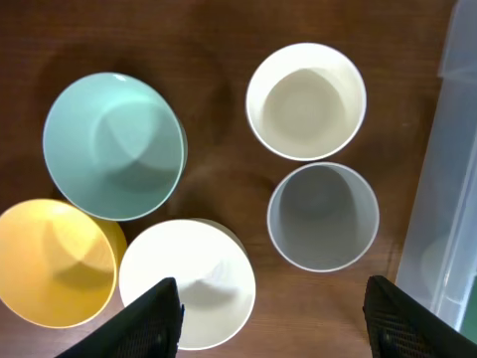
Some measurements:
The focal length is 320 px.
On screen, must the pale grey cup at (322, 215) move down or up to reach the white cup at (307, 89)?
Answer: up
To end up at the mint green cup at (114, 139), should the white cup at (307, 89) be nudged left or right?
Answer: left
Horizontally in the frame, is the hand to the right or left of the pale grey cup at (322, 215)?
Answer: left
Starting from the pale grey cup at (322, 215), which way in the image do you go to reach the mint green cup at (114, 139): up or down?
Answer: up
